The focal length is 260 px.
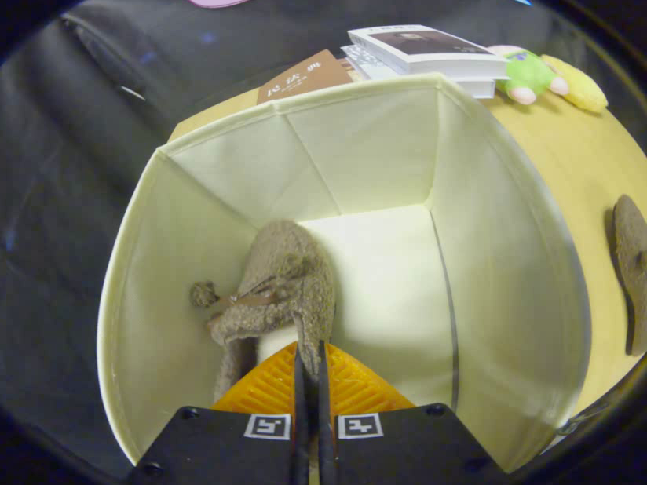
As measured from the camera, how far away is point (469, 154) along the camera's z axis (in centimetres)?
12.0

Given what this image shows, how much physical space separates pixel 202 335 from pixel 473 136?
0.231 meters

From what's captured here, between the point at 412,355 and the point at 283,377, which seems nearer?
the point at 283,377

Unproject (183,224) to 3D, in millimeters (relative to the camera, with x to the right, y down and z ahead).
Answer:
(-105, -16, 174)

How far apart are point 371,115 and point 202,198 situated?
0.151 meters

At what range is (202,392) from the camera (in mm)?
146

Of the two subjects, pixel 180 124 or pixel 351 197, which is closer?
pixel 351 197

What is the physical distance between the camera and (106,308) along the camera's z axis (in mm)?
102

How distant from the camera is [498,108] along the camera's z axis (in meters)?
0.281

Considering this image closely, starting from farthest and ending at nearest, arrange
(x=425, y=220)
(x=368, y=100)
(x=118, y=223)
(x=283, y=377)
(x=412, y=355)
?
(x=118, y=223) > (x=425, y=220) > (x=412, y=355) > (x=368, y=100) > (x=283, y=377)

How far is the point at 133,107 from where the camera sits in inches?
19.62

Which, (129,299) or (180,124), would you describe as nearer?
(129,299)

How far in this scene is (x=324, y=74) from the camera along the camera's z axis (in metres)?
0.308

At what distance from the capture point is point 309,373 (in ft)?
0.357

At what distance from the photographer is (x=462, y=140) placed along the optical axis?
0.401ft

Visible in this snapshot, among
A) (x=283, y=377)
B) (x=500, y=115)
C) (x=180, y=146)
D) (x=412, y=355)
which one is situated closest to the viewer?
(x=283, y=377)

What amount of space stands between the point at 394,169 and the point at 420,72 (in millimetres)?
174

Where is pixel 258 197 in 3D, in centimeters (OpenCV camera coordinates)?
(-5.7, -4.6, 22.1)

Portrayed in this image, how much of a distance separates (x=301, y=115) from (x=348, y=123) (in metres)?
0.029

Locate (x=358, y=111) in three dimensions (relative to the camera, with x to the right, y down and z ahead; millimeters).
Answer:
(21, -90, 134)

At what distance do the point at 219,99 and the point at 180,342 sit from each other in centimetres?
78.3

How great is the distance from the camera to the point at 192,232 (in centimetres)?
18.2
